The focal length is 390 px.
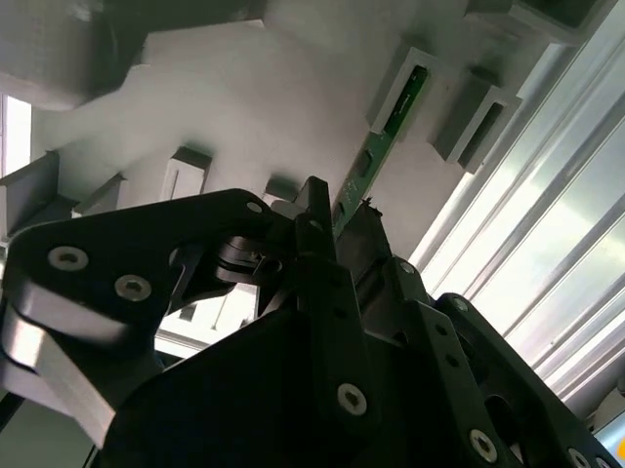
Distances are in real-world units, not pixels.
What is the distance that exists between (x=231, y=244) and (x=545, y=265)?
8.11 inches

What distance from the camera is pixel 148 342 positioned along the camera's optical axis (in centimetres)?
6.9

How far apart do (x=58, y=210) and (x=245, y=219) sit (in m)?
0.15

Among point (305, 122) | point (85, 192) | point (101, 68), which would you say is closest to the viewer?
point (101, 68)

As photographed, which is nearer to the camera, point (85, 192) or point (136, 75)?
point (136, 75)

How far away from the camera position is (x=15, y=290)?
63 mm

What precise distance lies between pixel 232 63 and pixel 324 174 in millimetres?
66

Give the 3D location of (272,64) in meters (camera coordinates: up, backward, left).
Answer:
(0.073, -0.168, 0.017)

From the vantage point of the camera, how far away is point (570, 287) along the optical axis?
237mm

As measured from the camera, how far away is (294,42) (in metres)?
0.16

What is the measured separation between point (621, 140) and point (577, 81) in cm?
4.2

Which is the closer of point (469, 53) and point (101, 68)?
point (101, 68)

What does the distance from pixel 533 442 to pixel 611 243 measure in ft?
0.62

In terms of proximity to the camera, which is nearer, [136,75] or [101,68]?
[101,68]

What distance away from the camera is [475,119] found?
0.518 ft

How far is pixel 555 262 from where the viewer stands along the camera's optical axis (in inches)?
8.96

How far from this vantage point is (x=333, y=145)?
0.609 ft

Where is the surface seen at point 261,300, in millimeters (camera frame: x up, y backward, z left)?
(-19, -108, 14)

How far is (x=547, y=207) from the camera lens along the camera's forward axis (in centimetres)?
20.9

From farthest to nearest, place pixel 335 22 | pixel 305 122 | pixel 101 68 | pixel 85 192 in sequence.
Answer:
pixel 85 192 > pixel 305 122 > pixel 335 22 > pixel 101 68

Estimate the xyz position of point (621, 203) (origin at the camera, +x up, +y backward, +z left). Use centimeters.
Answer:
(1.5, -20.7, -16.8)

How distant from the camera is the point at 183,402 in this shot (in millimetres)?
59

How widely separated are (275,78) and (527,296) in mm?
200
